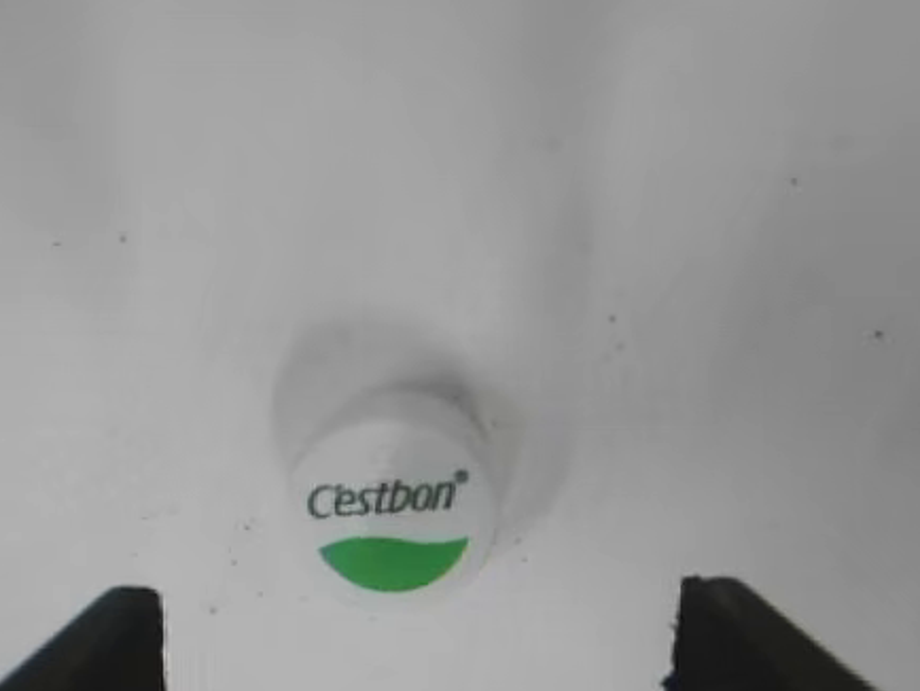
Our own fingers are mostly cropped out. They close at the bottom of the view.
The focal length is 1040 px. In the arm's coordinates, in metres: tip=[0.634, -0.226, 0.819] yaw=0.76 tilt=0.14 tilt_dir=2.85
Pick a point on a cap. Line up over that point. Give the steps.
Cap: pixel (388, 511)
Where the gripper would land: (429, 604)
Gap right in the picture ≈ -0.005 m
Gap up in the picture ≈ 0.013 m
Picture right, in the arm's axes = (cos(yaw), sin(yaw)) = (cos(0.76), sin(0.76)) = (0.725, 0.689)
Picture up, in the arm's axes = (-sin(yaw), cos(yaw)) = (-0.689, 0.725)
Move = gap right · picture right + gap up · picture up = -0.005 · (0.725, 0.689) + 0.013 · (-0.689, 0.725) = (-0.013, 0.006) m
Target = tip + move = (0.634, -0.226) + (-0.013, 0.006) = (0.621, -0.220) m
Length of the move = √((-0.013)² + 0.006²) = 0.014 m
Lined up already (within 0.02 m)? 0.014 < 0.02, so yes
